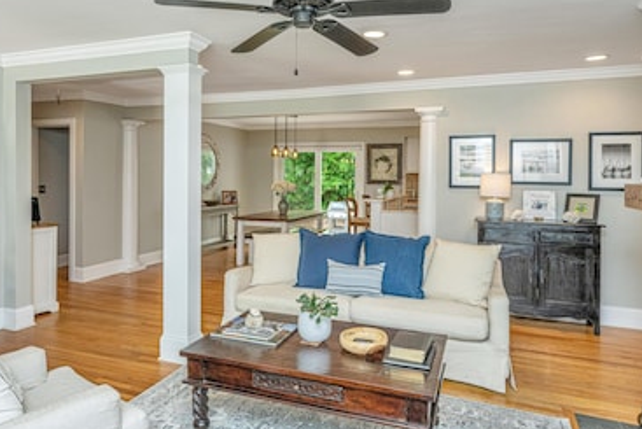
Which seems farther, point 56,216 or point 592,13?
point 56,216

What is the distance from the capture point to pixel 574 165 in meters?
4.59

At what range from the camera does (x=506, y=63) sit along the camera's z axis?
13.9 feet

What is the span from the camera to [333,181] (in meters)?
9.41

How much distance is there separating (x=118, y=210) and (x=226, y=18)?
4.37 meters

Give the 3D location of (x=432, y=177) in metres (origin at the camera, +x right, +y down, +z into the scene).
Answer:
(1.15, -0.39, 5.02)

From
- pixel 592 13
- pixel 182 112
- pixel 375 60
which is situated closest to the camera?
pixel 592 13

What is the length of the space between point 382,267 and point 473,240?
1719 mm

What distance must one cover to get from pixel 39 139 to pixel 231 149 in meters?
3.35

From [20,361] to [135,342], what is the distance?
5.84ft

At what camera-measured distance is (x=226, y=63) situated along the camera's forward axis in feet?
13.9

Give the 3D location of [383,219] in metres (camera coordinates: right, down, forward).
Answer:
(0.83, 0.05, 6.45)

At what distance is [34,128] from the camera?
6417 millimetres

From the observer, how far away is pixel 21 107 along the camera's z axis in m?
4.16

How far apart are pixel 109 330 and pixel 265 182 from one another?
5700mm

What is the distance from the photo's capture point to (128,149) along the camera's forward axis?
260 inches

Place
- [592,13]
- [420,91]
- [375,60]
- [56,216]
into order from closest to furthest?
[592,13] < [375,60] < [420,91] < [56,216]

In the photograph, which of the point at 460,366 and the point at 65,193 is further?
the point at 65,193

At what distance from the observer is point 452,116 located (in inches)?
193

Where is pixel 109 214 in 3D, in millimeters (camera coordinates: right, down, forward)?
(-2845, -16, 6462)

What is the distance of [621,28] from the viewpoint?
323 cm

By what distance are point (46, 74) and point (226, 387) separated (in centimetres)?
312

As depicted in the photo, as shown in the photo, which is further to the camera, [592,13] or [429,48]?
[429,48]
